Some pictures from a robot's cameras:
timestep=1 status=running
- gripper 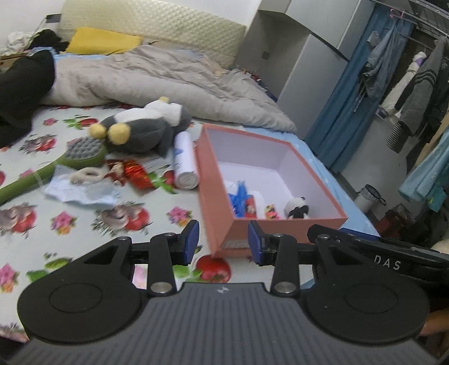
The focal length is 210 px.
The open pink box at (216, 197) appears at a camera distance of 40.7 centimeters.
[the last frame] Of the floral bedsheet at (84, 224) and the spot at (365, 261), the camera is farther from the floral bedsheet at (84, 224).
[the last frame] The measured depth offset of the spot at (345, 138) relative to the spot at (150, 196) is 166.0 centimeters.
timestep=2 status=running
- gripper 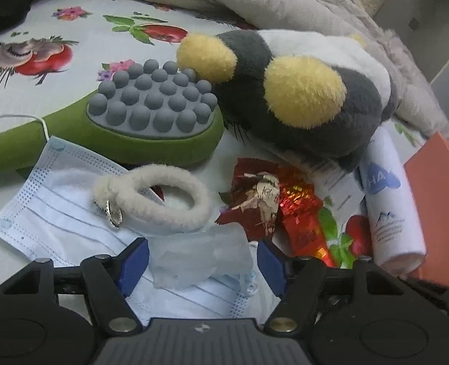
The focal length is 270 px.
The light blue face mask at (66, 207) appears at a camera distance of 15.4 centimeters.
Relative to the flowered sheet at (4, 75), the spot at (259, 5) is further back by 20.4 centimeters.
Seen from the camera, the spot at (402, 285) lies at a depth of 7.4 centimeters.
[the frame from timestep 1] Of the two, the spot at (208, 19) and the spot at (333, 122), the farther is the spot at (333, 122).
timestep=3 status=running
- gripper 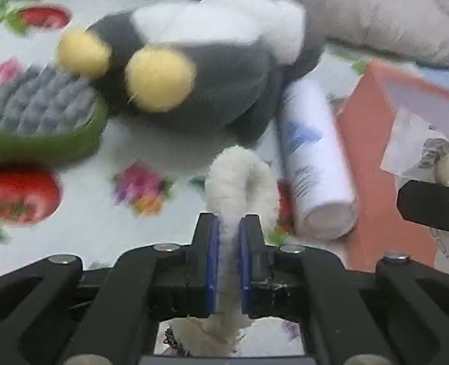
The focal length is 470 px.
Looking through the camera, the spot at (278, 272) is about 11.1 centimeters away.
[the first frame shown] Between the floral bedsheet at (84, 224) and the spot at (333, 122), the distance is 265.8 centimeters.
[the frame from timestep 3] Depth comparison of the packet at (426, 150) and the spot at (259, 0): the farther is the spot at (259, 0).
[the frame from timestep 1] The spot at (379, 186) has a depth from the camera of 186.2 centimeters.
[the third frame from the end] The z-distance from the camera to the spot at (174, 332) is 4.1 centimeters.
